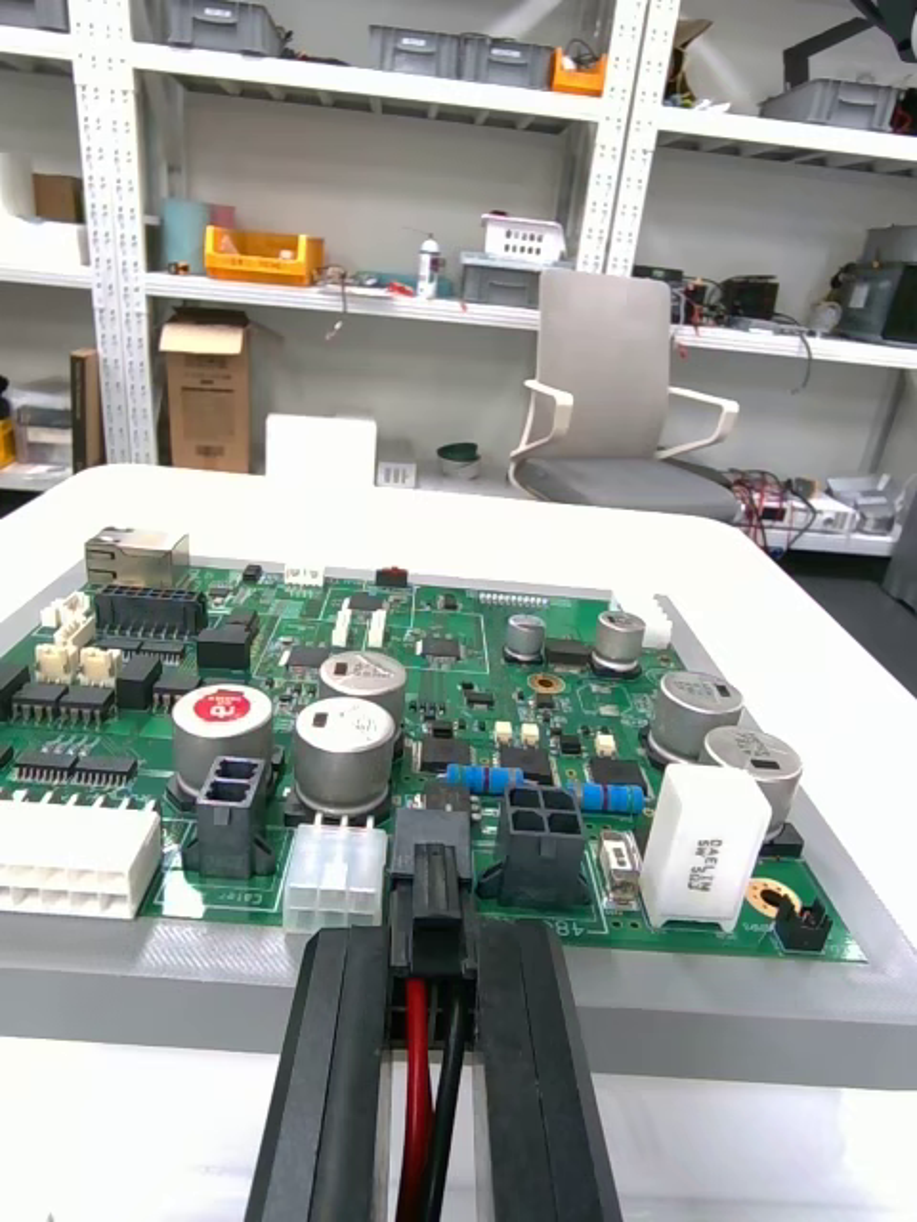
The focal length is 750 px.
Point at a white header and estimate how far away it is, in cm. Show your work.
Location: (335, 883)
Opposite edges: (285, 876), (382, 885)
Span in pixels = √((382 − 285)² + (885 − 876)²) = 97 px
True span ≈ 1.5 cm
Depth = focal length × true span / span in pixels = 750 × 1.5 / 97 = 11.6 cm
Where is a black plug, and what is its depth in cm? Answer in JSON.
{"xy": [430, 894], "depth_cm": 10.8}
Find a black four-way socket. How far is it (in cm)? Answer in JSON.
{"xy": [539, 837], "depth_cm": 12.1}
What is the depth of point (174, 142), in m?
2.47
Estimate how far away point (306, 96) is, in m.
2.25
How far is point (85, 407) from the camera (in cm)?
228.4
